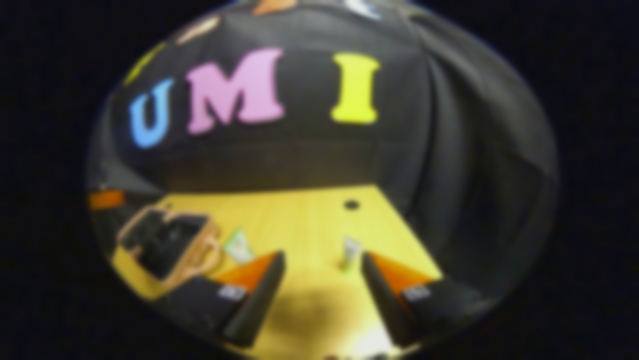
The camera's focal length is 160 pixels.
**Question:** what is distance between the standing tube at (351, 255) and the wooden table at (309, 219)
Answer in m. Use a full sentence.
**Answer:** The actual distance between the standing tube at (351, 255) and the wooden table at (309, 219) is close to 0.245 m.

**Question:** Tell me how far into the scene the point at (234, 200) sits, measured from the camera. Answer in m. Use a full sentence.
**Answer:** The z-distance from the camera to the point at (234, 200) is 0.586 m.

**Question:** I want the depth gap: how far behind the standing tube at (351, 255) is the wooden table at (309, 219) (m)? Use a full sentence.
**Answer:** Along the optical axis, the wooden table at (309, 219) is offset behind the standing tube at (351, 255) by 0.228 m.

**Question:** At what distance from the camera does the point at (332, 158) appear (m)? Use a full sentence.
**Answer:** The z-distance from the camera to the point at (332, 158) is 0.578 m.

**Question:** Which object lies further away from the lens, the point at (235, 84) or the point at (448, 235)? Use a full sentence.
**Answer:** Of the point at (235, 84) and the point at (448, 235), the one with the larger depth is the point at (448, 235).

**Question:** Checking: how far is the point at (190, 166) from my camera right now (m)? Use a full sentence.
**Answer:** The z-distance from the camera to the point at (190, 166) is 0.497 m.

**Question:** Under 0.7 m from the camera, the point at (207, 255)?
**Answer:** Yep.

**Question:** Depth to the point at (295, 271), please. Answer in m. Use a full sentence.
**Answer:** The z-distance from the camera to the point at (295, 271) is 0.303 m.

